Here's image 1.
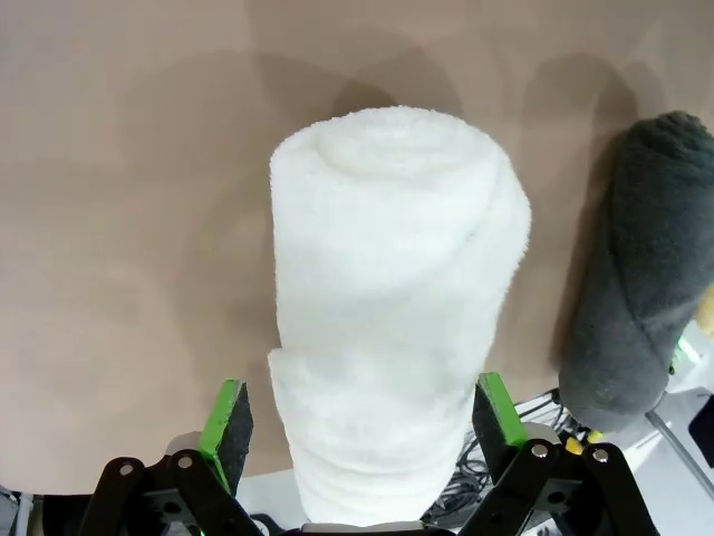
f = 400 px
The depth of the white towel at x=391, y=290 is 0.106 m.
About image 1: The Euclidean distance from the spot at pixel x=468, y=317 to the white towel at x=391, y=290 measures 0.026 m.
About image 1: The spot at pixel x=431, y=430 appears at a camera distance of 0.137 m.
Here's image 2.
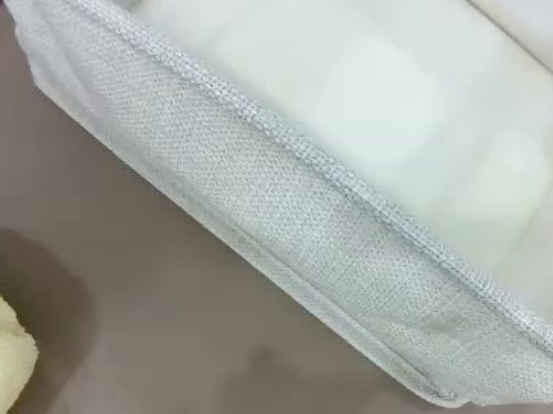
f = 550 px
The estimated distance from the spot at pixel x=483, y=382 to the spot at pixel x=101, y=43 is 0.165 m.
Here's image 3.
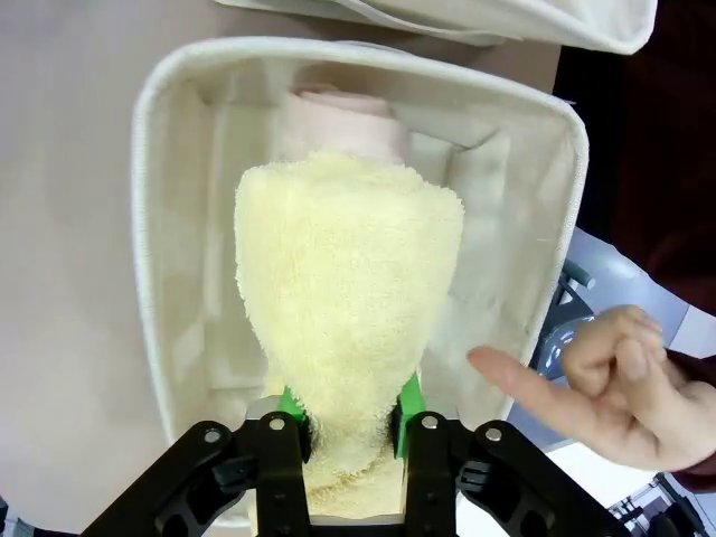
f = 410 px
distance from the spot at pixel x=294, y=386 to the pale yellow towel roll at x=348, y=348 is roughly 0.022 m
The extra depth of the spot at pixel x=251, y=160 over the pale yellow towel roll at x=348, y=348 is 0.139 m.
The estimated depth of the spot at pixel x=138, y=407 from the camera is 0.316 m.
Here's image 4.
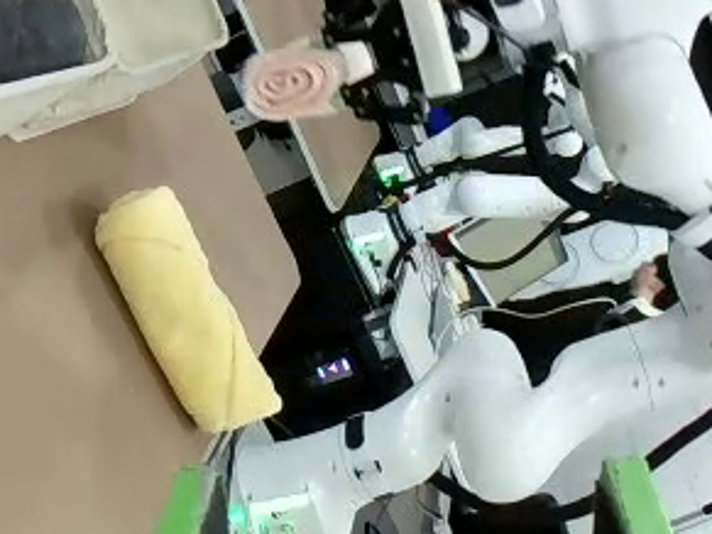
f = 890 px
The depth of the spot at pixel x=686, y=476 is 3.560 m.
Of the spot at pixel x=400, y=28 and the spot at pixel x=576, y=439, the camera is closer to the spot at pixel x=400, y=28.
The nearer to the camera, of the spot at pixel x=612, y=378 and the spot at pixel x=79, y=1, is the spot at pixel x=79, y=1.
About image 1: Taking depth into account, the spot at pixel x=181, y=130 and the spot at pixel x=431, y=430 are 0.144 m apart.
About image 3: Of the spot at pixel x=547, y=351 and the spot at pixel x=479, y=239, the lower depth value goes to the spot at pixel x=479, y=239.
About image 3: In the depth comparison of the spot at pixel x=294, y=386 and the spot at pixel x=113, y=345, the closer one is the spot at pixel x=294, y=386.
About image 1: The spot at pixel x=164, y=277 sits 0.165 m from the camera.
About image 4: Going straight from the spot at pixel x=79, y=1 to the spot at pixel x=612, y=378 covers 0.696 m.
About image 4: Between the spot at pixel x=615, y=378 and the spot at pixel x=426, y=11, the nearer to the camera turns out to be the spot at pixel x=426, y=11.
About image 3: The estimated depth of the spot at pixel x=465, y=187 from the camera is 0.283 m.
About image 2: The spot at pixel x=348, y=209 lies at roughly 0.140 m from the camera.
